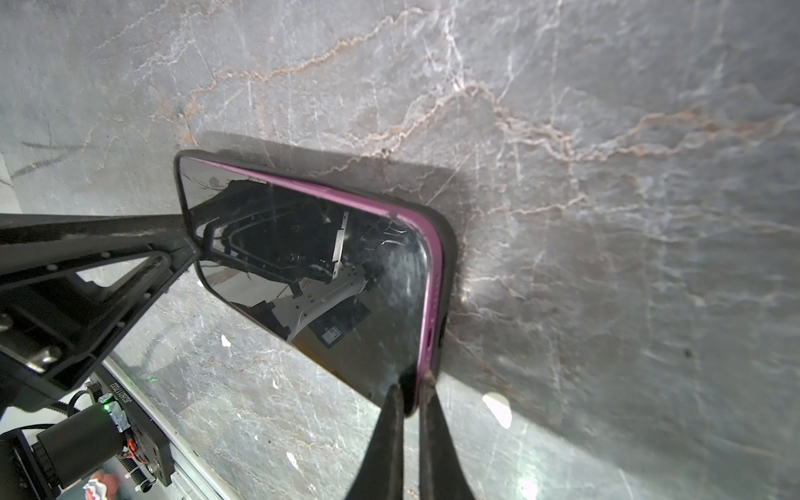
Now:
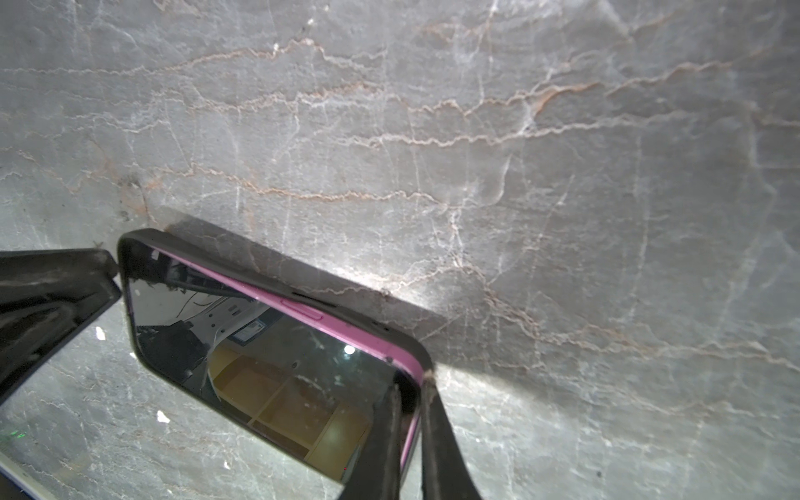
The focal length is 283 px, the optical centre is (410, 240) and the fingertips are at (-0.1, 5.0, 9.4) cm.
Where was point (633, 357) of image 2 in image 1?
[728, 148]
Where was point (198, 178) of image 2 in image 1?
[220, 87]
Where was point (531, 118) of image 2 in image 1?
out of view
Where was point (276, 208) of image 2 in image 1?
[280, 91]
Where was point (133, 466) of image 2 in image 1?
[213, 392]
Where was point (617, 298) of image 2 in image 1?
[690, 56]
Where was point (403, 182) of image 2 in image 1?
[388, 5]
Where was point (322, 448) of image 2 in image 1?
[350, 355]
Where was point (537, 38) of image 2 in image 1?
out of view
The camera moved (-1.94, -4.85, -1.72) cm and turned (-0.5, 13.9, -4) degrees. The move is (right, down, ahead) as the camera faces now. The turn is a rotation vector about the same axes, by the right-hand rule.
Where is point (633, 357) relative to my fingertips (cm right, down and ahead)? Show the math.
In image 1: (728, 148)
Lens distortion: small
With the camera's turn undone = (728, 148) rotated by (0.5, -13.9, 4) degrees = (609, 180)
Shift in y = 180 - 357 = -177 px
Pixels from centre = 180 - 240 = -60 px
Depth = (focal length * move down - pixels from centre * move ahead) / shift = (283 * (-4.85) - (-60) * (-1.72)) / (-177) = (-1372.55 - 103.2) / (-177) = -1475.75 / (-177) = 8.3 cm
Right of the camera: about 6.5 cm
Down from the camera: about 3.2 cm
From the fingertips = (right, down, depth) - fingertips = (6.5, 3.2, 8.3) - (-0.1, 5.0, 9.4) = (6.6, -1.8, -1.1) cm
Between the fingers? no
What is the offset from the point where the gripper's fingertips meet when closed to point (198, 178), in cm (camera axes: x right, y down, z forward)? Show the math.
In image 1: (220, 87)
Lens distortion: small
With the camera's turn undone = (220, 87) rotated by (0.5, -13.9, 4) degrees = (112, 29)
Shift in y = 29 - 178 = -149 px
Pixels from centre = 29 - 240 = -211 px
Depth = (focal length * move down - pixels from centre * move ahead) / shift = (283 * (-4.85) - (-211) * (-1.72)) / (-149) = (-1372.55 - 362.92) / (-149) = -1735.47 / (-149) = 11.6 cm
Right of the camera = (x - centre x) * depth / focal length = (198 - 410) * 11.6 / 283 = -8.7 cm
Down from the camera = (y - centre y) * depth / focal length = (178 - 240) * 11.6 / 283 = -2.5 cm
From the fingertips = (right, down, depth) - fingertips = (-8.7, -2.5, 11.6) - (-0.1, 5.0, 9.4) = (-8.6, -7.5, 2.2) cm
Between the fingers? no
